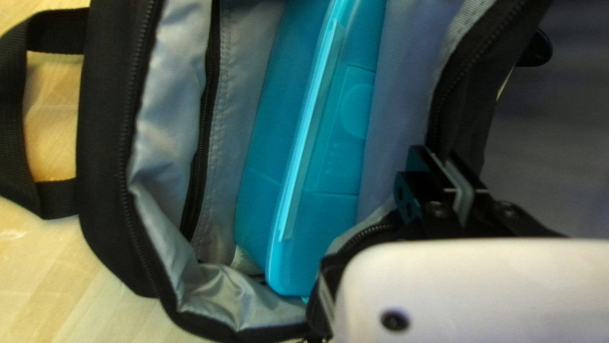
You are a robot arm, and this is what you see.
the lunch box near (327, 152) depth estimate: 8.7 inches
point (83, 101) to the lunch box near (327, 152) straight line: 5.7 inches
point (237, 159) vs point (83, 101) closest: point (83, 101)
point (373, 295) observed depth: 3.0 inches
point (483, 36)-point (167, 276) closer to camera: point (483, 36)
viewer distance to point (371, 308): 2.9 inches
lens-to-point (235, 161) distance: 10.3 inches
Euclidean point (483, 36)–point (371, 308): 4.3 inches
